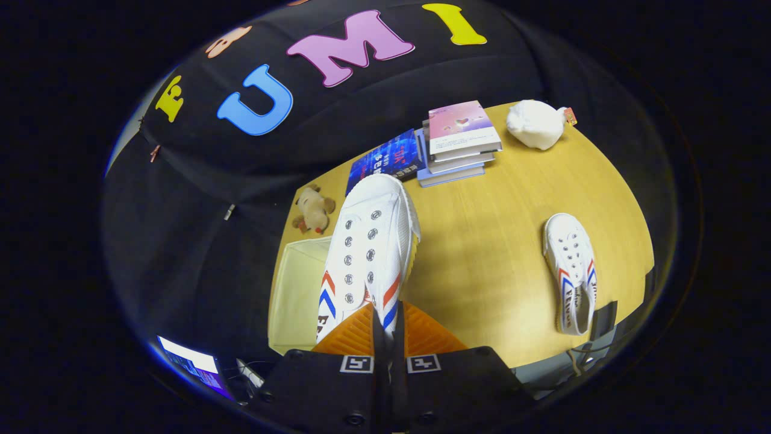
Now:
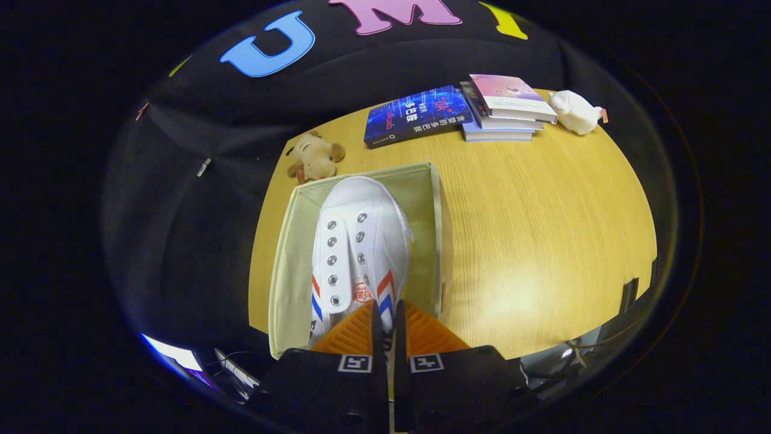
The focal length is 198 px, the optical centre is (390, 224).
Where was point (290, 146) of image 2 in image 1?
[297, 196]
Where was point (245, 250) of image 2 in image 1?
[269, 281]
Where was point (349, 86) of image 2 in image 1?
[335, 139]
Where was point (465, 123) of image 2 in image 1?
[419, 170]
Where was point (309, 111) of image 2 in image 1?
[309, 163]
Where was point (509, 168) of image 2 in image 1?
[457, 207]
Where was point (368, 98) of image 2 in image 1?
[354, 148]
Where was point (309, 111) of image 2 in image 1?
[308, 163]
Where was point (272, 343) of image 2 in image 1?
[270, 340]
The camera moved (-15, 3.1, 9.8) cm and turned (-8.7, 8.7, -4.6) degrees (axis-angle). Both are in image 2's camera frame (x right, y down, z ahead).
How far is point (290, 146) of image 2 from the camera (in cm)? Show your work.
Same point in image 1: (297, 196)
Lens distortion: too large to triangulate
Depth by eye: about 70.3 cm
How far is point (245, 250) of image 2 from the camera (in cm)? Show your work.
Same point in image 1: (269, 281)
Lens distortion: too large to triangulate
Depth by eye: about 76.3 cm
